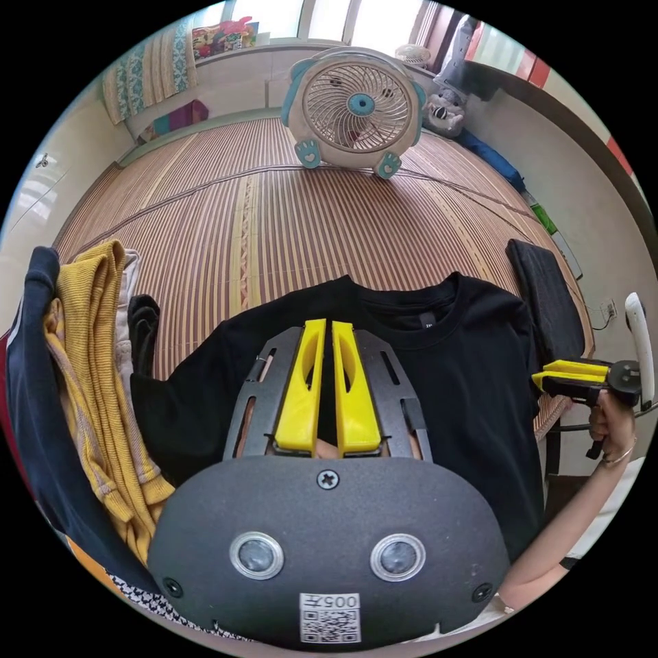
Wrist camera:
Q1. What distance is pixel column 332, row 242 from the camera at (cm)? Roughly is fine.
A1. 28 cm

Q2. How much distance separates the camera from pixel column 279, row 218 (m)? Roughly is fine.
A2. 0.28 m

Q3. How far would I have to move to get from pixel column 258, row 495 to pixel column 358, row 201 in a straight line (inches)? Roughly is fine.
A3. 17 in

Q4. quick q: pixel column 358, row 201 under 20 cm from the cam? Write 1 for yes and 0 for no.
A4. 0

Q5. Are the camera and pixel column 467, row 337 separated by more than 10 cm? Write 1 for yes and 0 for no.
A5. 1

